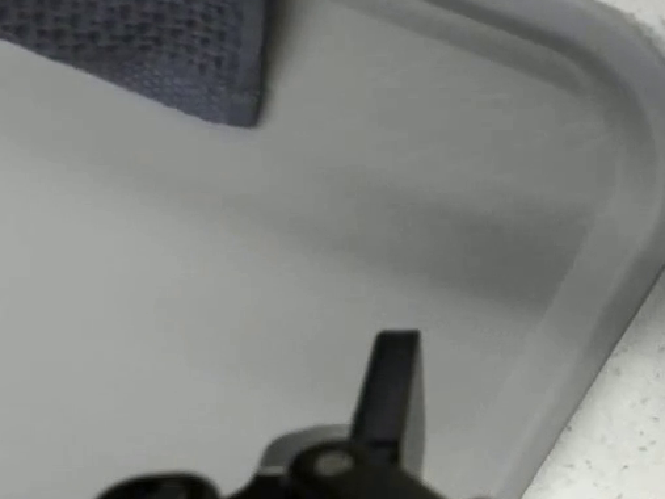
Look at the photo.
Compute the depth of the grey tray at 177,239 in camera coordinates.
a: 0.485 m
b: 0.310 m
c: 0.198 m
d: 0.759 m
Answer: b
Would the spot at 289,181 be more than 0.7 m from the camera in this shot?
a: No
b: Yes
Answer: a
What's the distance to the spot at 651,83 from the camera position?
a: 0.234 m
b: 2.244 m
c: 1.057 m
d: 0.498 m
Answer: a
